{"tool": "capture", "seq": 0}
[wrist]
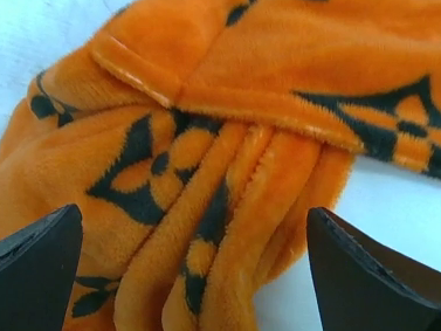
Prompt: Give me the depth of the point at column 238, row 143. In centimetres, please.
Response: 17.9 cm

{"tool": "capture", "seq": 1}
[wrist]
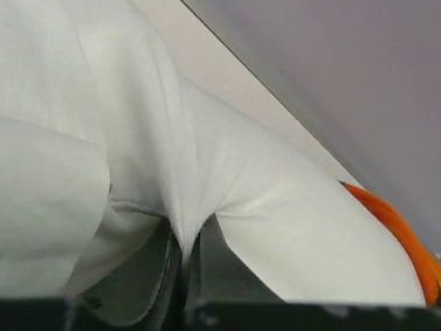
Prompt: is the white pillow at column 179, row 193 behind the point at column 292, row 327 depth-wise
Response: yes

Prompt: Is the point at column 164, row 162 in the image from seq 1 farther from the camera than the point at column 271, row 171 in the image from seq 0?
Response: no

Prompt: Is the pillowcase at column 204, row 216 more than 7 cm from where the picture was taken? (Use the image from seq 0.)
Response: yes

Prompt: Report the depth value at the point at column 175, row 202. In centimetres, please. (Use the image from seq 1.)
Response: 13.3 cm

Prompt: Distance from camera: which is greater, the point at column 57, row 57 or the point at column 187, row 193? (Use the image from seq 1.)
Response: the point at column 57, row 57

